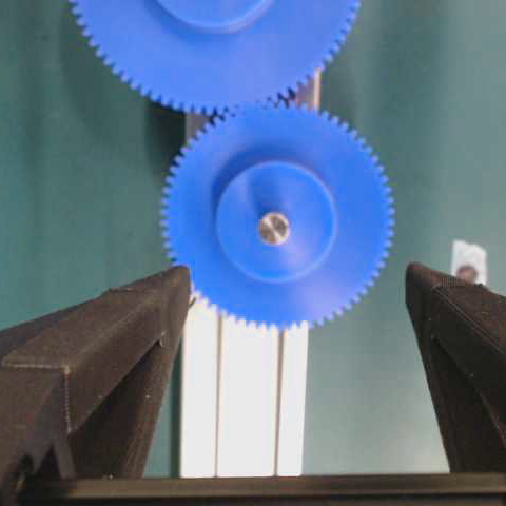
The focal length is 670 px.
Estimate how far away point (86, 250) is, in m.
0.35
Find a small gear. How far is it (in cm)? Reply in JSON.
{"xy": [277, 215], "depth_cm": 27.0}
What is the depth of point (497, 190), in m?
0.35
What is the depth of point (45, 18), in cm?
33.4
